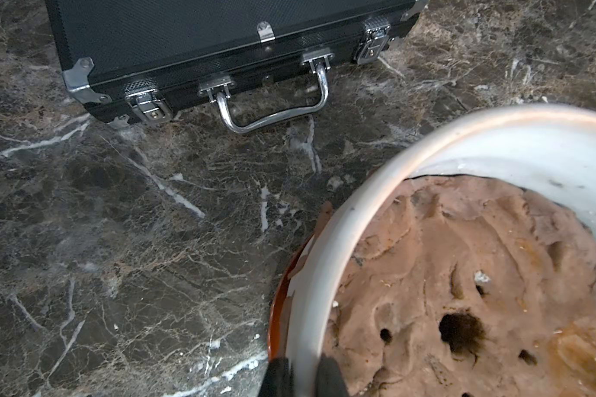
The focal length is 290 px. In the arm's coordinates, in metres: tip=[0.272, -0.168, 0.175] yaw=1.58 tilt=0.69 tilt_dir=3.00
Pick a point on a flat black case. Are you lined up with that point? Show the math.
Flat black case: at (210, 14)
Going straight down, the gripper lands at: (304, 371)
Offset right in the image ≈ -0.059 m
Offset up in the image ≈ 0.213 m
Image right, in the arm's axes = (cos(yaw), sin(yaw)) = (cos(1.58), sin(1.58)) = (-0.009, 1.000)
Image up, in the arm's axes = (-sin(yaw), cos(yaw)) = (-1.000, -0.009)
Move = offset right × image right + offset up × image up = -0.059 × (-0.009, 1.000) + 0.213 × (-1.000, -0.009) = (-0.212, -0.061) m
Target = tip + move = (0.272, -0.168) + (-0.212, -0.061) = (0.060, -0.229) m
Distance to move = √((-0.212)² + (-0.061)²) = 0.221 m
Lined up (within 0.02 m)? 0.221 ≥ 0.02, so no
